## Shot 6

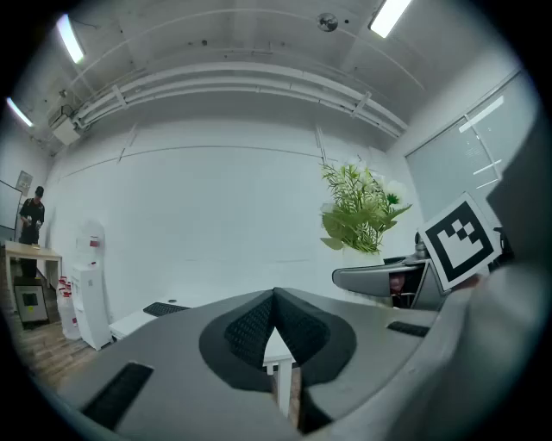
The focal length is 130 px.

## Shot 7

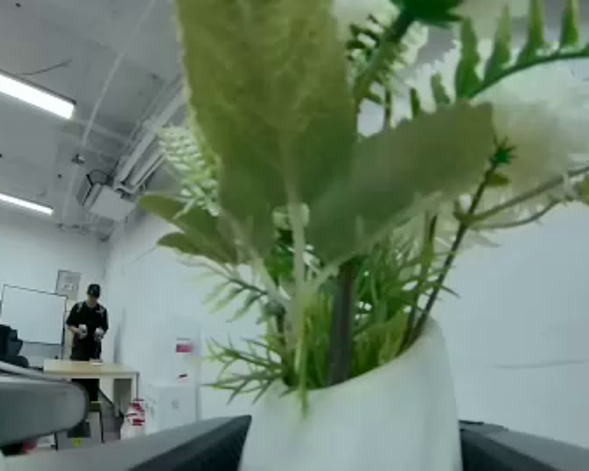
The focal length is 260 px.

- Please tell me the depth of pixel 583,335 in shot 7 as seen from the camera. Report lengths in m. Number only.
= 0.53
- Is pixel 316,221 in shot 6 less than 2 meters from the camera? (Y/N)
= Y
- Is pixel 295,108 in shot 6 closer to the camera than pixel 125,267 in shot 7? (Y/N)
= Y
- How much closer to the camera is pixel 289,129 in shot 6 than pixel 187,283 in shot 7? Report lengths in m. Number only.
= 0.91
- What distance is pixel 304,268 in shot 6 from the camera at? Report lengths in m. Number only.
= 1.20
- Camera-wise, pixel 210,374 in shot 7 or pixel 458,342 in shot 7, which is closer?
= pixel 458,342 in shot 7
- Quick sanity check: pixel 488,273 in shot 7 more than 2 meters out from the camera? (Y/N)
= N
